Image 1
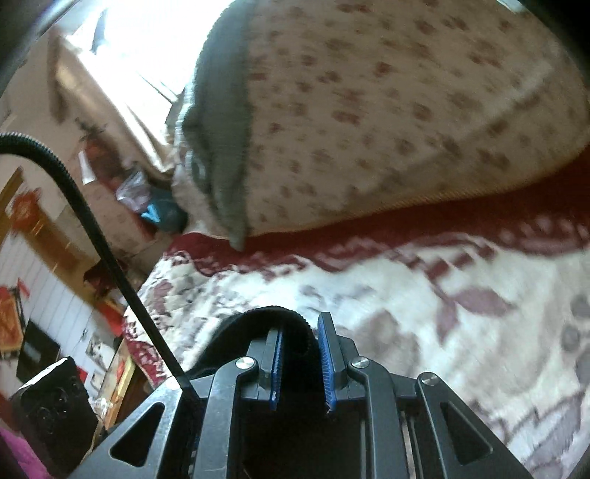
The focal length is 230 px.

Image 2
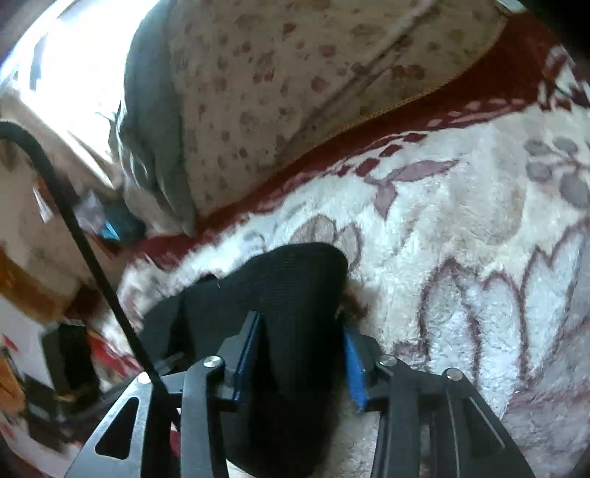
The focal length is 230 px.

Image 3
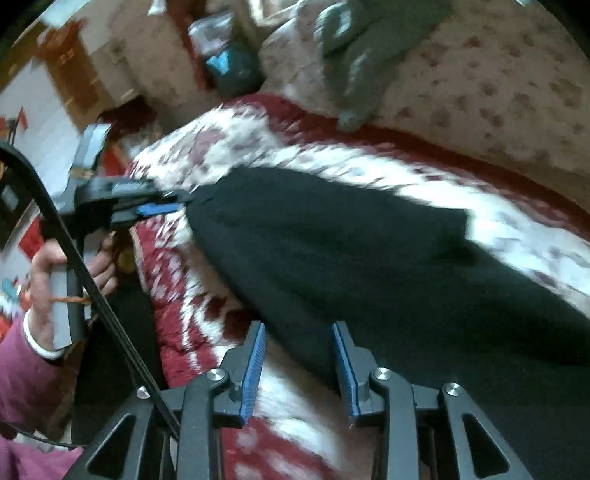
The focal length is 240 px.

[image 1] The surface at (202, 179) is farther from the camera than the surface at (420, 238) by 0.36 m.
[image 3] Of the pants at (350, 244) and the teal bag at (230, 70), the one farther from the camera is the teal bag.
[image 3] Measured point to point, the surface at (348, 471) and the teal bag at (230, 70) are 1.17 m apart.
